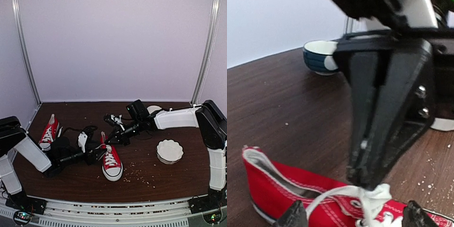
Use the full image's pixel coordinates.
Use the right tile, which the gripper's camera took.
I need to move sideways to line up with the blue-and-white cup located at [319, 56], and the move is 8 cm left.
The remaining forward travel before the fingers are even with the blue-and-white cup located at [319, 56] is 35 cm.
